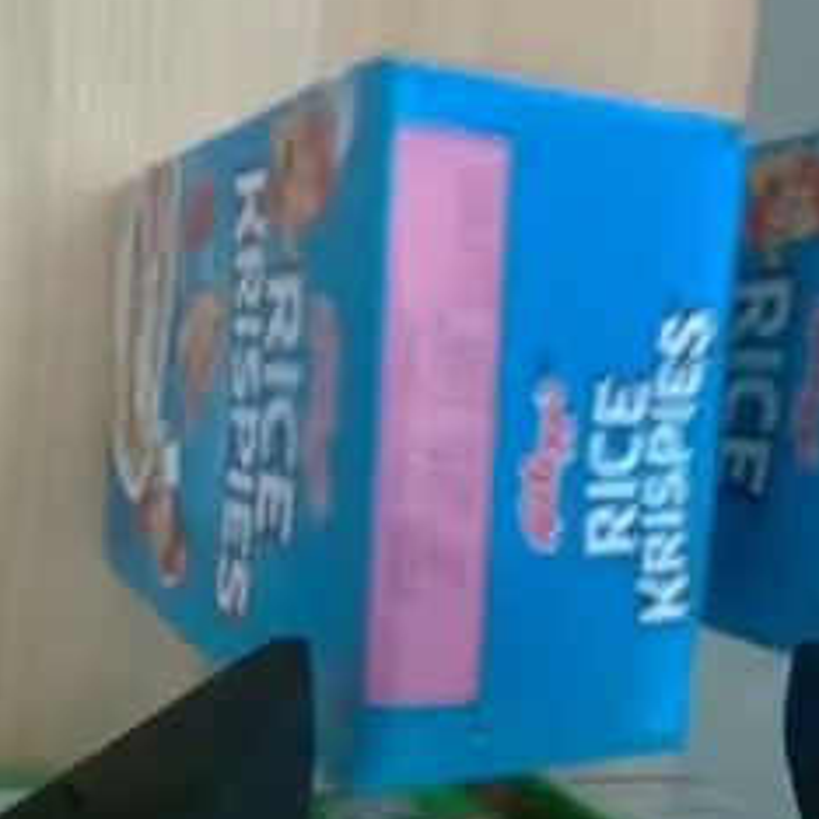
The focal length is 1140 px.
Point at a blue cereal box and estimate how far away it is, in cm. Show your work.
Pixel: (425, 260)
Opposite edges: (377, 785), (443, 71)
Span in pixels = sqrt((443 - 377)^2 + (785 - 71)^2) = 717 px
True span: about 6.7 cm
Depth = focal length * true span / span in pixels = 1140 * 6.7 / 717 = 10.7 cm
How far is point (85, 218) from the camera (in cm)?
20.5
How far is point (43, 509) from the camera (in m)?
0.21
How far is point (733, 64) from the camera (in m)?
0.26
